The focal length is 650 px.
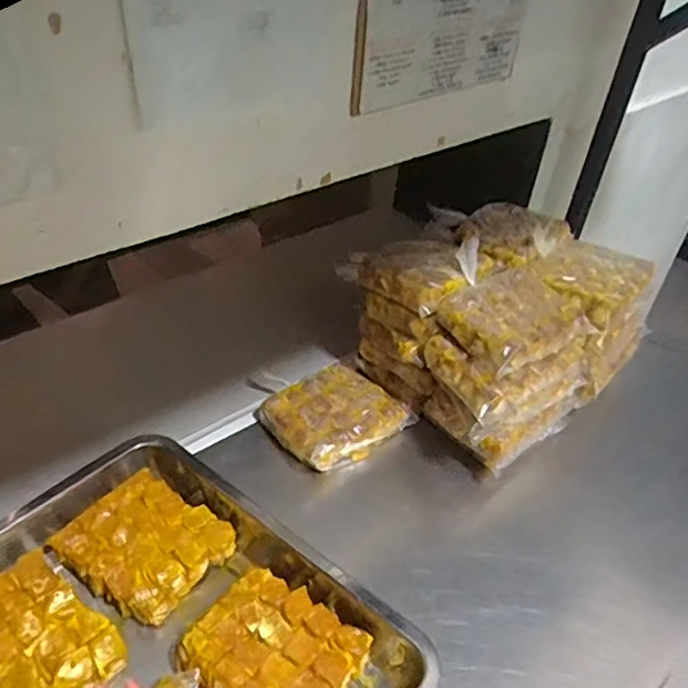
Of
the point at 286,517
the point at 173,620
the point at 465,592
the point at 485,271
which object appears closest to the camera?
the point at 173,620

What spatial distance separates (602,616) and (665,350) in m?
0.516

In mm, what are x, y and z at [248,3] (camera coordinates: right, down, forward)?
(-81, -288, 559)

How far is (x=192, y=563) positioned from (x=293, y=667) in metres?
0.135

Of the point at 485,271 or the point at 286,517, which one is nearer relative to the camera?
the point at 286,517

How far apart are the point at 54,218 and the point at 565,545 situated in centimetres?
58.3

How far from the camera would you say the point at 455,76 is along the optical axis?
78.7 centimetres

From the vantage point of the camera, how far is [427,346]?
0.740 metres

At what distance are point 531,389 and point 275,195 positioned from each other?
340mm

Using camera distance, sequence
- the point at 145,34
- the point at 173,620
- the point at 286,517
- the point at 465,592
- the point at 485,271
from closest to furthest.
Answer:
the point at 145,34 < the point at 173,620 < the point at 465,592 < the point at 286,517 < the point at 485,271

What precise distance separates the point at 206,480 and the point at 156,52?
1.286 feet

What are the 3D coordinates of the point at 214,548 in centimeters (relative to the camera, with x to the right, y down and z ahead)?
(-12.2, 19.4, 60.0)

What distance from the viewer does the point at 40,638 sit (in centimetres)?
51.0

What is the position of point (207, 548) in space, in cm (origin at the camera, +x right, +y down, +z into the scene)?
(-12.8, 19.3, 59.8)

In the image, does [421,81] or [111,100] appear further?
[421,81]

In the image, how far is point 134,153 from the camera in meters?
0.550

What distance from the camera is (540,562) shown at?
659 millimetres

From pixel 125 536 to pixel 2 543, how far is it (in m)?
0.118

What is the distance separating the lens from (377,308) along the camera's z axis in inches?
30.73

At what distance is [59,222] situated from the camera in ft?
1.738

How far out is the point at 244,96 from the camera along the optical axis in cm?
59.9

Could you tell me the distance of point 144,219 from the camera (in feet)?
1.916

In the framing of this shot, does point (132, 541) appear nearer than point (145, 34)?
No
